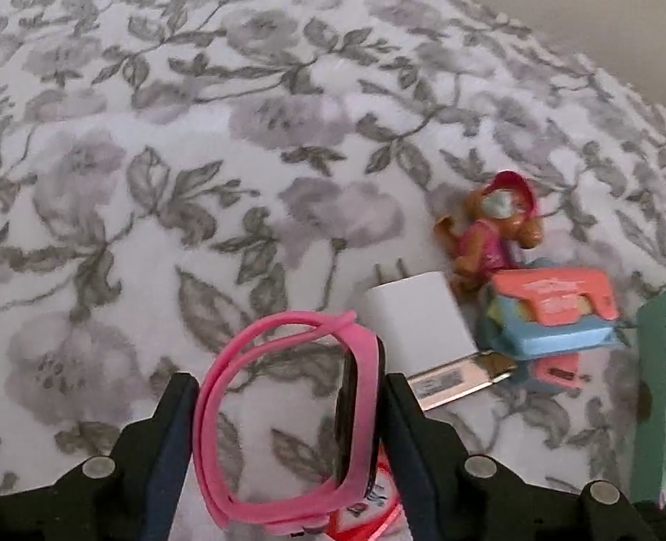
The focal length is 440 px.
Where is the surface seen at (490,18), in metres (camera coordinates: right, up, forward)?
(0.165, 0.252, 0.374)

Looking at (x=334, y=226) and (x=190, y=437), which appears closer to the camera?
(x=190, y=437)

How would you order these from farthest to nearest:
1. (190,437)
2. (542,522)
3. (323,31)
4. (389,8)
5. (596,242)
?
(389,8) > (323,31) > (596,242) > (190,437) > (542,522)

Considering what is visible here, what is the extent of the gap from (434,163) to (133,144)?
18.2cm

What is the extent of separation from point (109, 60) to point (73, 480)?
31.9cm

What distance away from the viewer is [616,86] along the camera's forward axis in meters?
0.363

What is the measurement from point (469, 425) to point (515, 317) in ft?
0.185

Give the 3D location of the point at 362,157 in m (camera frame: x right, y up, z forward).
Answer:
(0.018, 0.067, 0.258)

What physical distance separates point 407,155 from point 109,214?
0.179m

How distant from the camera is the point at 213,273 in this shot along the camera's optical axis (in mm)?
210

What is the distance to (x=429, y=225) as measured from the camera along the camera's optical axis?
0.243 m

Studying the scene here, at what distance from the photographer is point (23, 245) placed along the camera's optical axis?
0.200 metres

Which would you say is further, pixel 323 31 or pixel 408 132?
pixel 323 31

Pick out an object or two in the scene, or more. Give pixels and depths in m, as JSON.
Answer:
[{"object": "white charger", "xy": [419, 317], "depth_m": 0.188}, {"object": "pink wristband watch", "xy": [287, 425], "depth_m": 0.183}]

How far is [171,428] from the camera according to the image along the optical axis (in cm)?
8.5

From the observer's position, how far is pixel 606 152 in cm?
30.4

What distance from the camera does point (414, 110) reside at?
0.282m

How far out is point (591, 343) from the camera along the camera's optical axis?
185 mm
